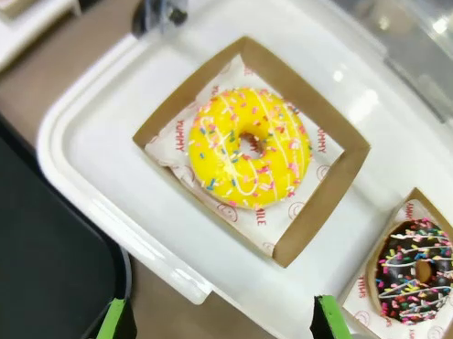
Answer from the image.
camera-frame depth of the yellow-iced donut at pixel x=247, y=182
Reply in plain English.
Relative to the camera, the yellow-iced donut at pixel x=247, y=182 sits at a depth of 22.6 centimetres.
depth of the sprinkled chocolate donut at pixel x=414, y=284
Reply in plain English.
Relative to the camera, the sprinkled chocolate donut at pixel x=414, y=284 sits at a depth of 24.2 centimetres.
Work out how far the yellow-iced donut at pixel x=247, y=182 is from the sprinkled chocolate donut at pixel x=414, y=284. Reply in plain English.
Measured point to point, the yellow-iced donut at pixel x=247, y=182 and the sprinkled chocolate donut at pixel x=414, y=284 are 16.1 centimetres apart.
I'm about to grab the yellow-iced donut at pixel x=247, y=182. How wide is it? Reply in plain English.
To fit around the yellow-iced donut at pixel x=247, y=182, the fingers should spread 8.8 centimetres.
